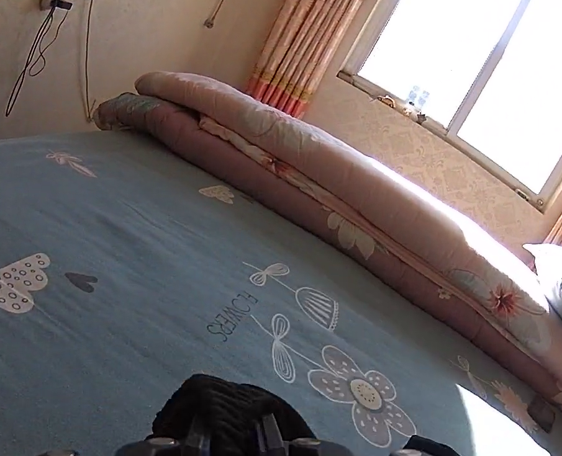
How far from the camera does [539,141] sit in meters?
2.391

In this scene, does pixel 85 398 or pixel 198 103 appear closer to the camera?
pixel 85 398

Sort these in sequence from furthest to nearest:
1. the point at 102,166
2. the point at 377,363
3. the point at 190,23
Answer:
the point at 190,23 > the point at 102,166 > the point at 377,363

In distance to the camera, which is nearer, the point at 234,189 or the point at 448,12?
the point at 234,189

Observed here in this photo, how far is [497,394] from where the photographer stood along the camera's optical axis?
0.827 metres

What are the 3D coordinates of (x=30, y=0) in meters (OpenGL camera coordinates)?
(-0.739, 0.751, -1.165)

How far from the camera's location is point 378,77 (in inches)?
101.51

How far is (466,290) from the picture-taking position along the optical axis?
99.9 centimetres

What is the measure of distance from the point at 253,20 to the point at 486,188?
61.82 inches

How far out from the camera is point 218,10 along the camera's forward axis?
228.0 cm

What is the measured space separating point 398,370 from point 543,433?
1.411 feet

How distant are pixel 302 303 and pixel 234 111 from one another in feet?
1.874

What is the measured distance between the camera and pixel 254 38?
8.141 ft

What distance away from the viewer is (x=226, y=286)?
0.655m

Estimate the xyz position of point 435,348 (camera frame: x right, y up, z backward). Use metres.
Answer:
(0.310, -0.228, -0.863)

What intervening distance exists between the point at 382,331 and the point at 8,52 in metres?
1.338

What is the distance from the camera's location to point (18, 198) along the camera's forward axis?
23.06 inches

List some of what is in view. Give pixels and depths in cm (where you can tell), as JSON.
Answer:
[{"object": "bed", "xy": [67, 241], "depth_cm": 55.6}, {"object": "ribbed black cuff", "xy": [226, 399]}]
